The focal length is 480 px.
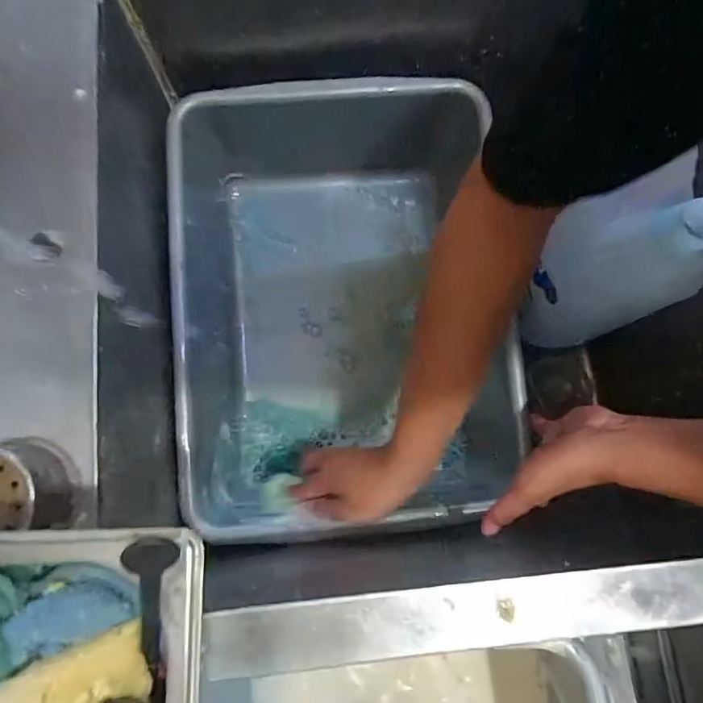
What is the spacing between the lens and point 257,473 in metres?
0.57

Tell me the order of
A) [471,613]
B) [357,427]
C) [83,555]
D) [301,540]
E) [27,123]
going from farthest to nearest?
[357,427], [301,540], [27,123], [471,613], [83,555]

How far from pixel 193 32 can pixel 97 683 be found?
20.48 inches

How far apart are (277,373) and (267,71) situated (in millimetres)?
340

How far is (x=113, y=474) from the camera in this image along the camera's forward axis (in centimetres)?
41.8

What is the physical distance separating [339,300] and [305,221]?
0.374 feet

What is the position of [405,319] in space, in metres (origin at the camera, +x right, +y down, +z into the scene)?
(0.069, -0.041, 0.615)

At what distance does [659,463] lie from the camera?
32.6cm

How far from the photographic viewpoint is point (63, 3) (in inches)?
14.44

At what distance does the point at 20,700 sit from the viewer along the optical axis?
185 millimetres

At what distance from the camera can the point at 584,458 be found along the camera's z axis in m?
0.35

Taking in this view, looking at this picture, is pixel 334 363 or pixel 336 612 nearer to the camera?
pixel 336 612

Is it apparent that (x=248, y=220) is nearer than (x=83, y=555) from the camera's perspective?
No

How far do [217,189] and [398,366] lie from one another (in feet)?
1.05

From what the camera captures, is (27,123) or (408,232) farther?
(408,232)

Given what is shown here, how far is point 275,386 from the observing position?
1.960 feet

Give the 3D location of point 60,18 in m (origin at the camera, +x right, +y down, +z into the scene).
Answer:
(-0.221, -0.253, 0.365)

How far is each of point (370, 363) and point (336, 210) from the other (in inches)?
8.18

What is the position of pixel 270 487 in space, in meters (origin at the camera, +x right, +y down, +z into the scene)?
(-0.084, 0.141, 0.498)

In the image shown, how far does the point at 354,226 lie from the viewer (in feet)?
2.06

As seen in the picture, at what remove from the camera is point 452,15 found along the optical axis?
0.47m

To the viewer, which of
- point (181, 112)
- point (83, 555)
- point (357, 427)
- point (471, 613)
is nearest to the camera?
point (83, 555)

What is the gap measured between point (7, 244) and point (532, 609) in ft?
1.41
